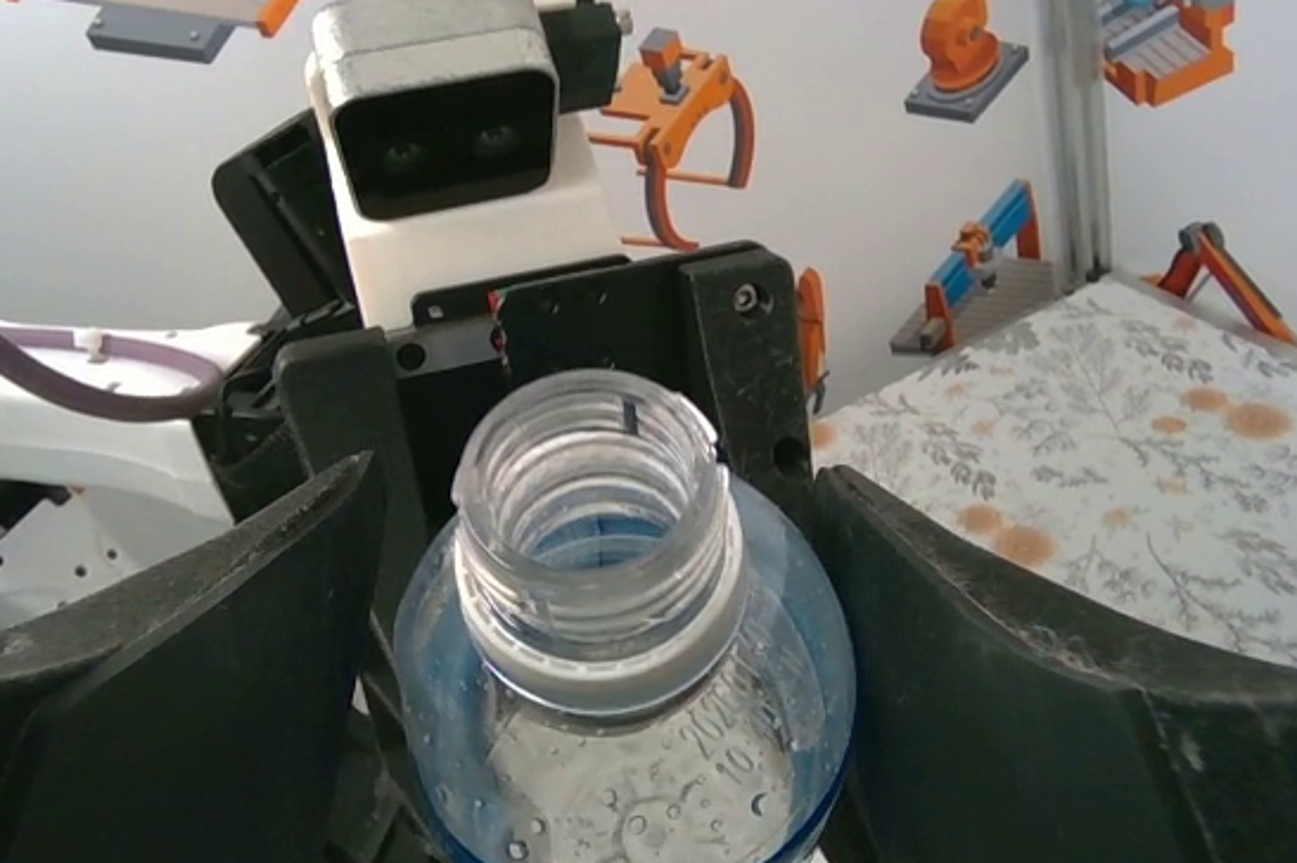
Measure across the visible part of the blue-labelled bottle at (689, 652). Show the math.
Real size: about 5.9 cm
Endpoints: (396, 649), (852, 655)
Size in pixels = sqrt((852 - 396)^2 + (655 - 649)^2) = 456 px
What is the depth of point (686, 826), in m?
0.106
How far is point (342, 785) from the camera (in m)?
0.505
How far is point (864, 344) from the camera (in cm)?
92.0
